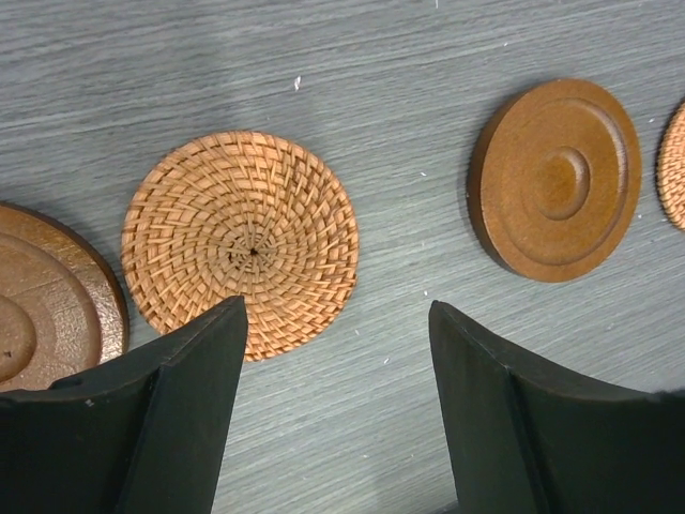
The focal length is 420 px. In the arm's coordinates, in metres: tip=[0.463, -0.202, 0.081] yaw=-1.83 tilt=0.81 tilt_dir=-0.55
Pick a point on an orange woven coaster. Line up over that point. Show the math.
Orange woven coaster: at (241, 213)
Spot straight below the gripper: (305, 281)
Gap right in the picture ≈ -0.029 m
Gap up in the picture ≈ 0.032 m
Picture right, in the arm's axes = (cos(yaw), sin(yaw)) = (cos(-1.83), sin(-1.83)) = (-0.256, -0.967)
Picture up, in the arm's axes = (-sin(yaw), cos(yaw)) = (0.967, -0.256)
Move = gap right · picture right + gap up · picture up = -0.029 · (-0.256, -0.967) + 0.032 · (0.967, -0.256) = (0.038, 0.020) m
New position = tip + move = (0.463, -0.202) + (0.038, 0.020) = (0.501, -0.182) m
Length of the move = √(0.038² + 0.020²) = 0.043 m
Lined up before moving (within 0.02 m)? 0.043 ≥ 0.02, so no
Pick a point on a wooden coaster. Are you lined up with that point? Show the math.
Wooden coaster: at (554, 177)
Spot straight below the gripper: (305, 281)
Gap right in the picture ≈ 0.138 m
Gap up in the picture ≈ 0.053 m
Picture right, in the arm's axes = (cos(yaw), sin(yaw)) = (cos(-1.83), sin(-1.83)) = (-0.256, -0.967)
Picture up, in the arm's axes = (-sin(yaw), cos(yaw)) = (0.967, -0.256)
Move = gap right · picture right + gap up · picture up = 0.138 · (-0.256, -0.967) + 0.053 · (0.967, -0.256) = (0.016, -0.147) m
New position = tip + move = (0.463, -0.202) + (0.016, -0.147) = (0.479, -0.349) m
Length of the move = √(0.016² + (-0.147)²) = 0.148 m
Lined up (within 0.02 m)? 0.148 ≥ 0.02, so no
